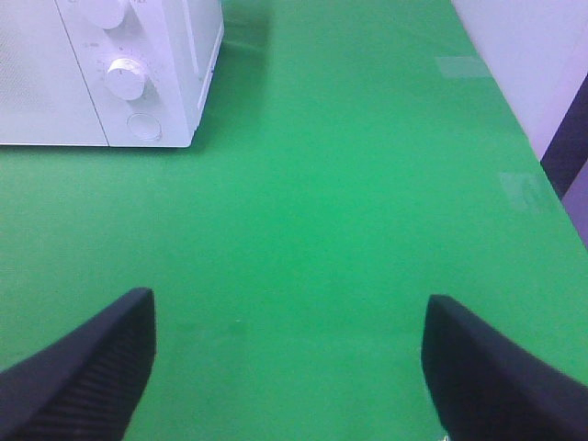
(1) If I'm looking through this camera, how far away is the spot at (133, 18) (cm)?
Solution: 40.9 cm
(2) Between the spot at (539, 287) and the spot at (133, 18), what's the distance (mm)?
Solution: 430 mm
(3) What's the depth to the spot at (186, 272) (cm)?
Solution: 42.0 cm
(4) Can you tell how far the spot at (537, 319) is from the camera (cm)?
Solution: 38.7 cm
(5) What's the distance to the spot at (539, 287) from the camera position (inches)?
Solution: 16.1 in
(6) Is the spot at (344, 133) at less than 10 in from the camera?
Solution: no
